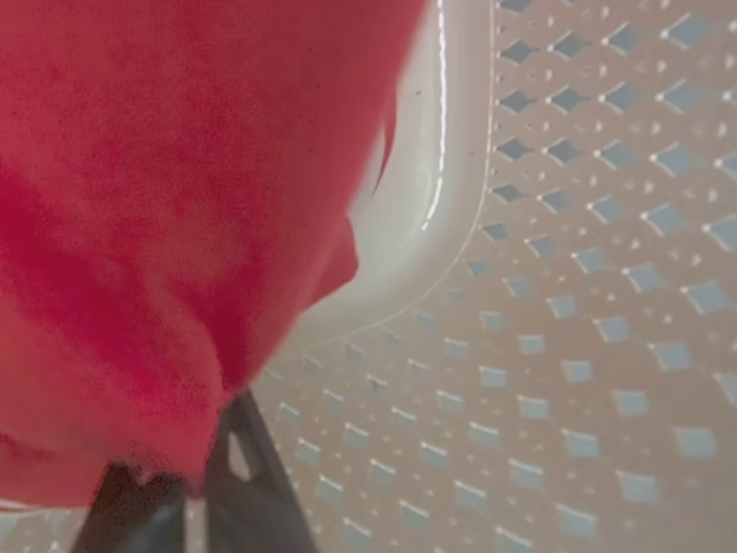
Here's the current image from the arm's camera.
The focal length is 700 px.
Tell me the distance from the viewpoint to pixel x=473, y=159. Measure in metres. Number only.
0.239
Determine whether pixel x=370, y=439 is located at a distance greater than 0.25 m from the camera.
No
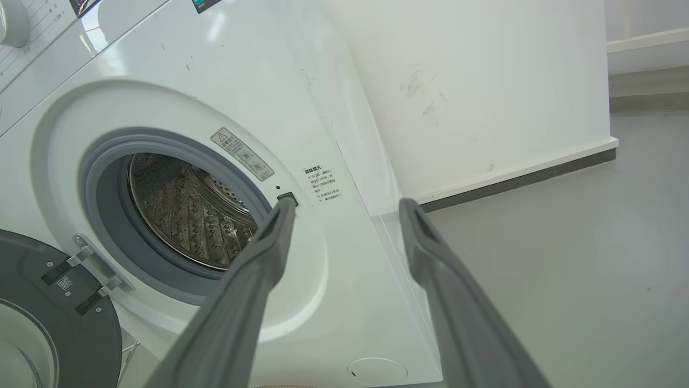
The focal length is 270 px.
Tell me the distance from the viewpoint to pixel x=285, y=206. Measure in metres. Number only.
0.105
Determine whether pixel x=119, y=98 is located at a distance greater than 0.59 m from the camera.
No
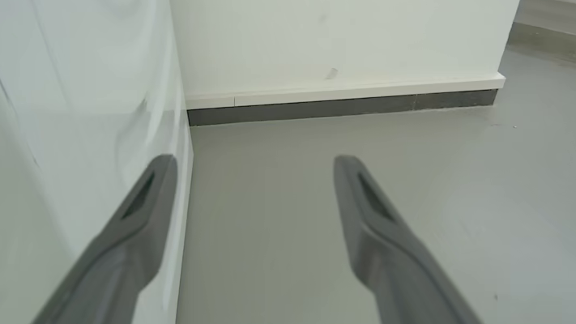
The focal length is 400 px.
Tell me the distance from the viewpoint to pixel x=509, y=140. Measure in metres. Number only.
0.873
Determine whether pixel x=90, y=309 is located at a distance greater than 0.05 m from the camera.
Yes
